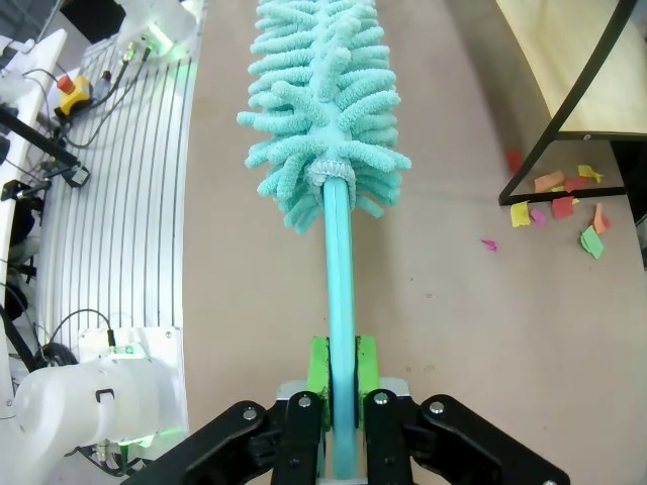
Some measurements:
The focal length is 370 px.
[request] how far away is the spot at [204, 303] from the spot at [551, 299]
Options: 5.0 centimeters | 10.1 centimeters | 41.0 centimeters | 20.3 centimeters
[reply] 41.0 centimeters
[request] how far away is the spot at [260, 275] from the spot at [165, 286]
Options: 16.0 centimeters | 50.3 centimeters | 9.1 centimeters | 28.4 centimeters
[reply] 28.4 centimeters
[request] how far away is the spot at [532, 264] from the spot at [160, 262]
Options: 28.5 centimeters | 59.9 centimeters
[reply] 59.9 centimeters
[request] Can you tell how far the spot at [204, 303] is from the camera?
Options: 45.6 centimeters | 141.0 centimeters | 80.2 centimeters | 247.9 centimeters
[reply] 45.6 centimeters
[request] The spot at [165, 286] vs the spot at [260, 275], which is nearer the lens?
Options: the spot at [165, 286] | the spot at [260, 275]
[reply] the spot at [260, 275]
